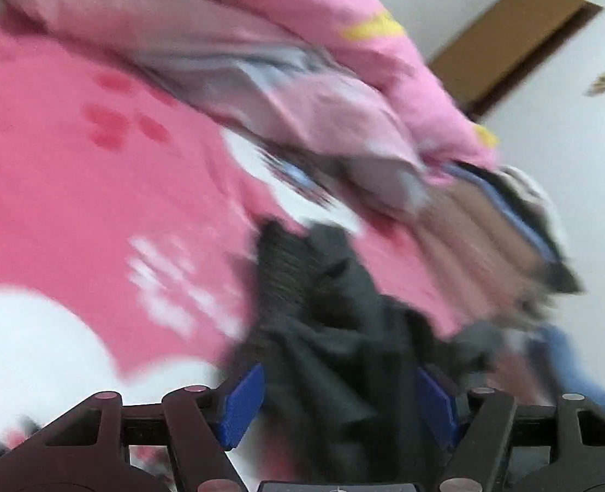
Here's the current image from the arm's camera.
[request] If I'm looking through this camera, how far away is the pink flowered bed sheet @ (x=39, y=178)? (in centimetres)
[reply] around 23.4 cm
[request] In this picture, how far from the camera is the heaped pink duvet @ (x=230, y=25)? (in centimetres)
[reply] around 44.8 cm
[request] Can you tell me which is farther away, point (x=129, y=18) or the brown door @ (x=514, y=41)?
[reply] the brown door @ (x=514, y=41)
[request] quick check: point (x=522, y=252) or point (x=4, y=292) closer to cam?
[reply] point (x=4, y=292)
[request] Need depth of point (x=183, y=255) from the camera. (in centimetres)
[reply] around 29.5 cm
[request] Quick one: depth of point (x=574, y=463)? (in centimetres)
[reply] around 5.6 cm
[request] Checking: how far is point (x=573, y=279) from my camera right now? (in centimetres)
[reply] around 64.1 cm
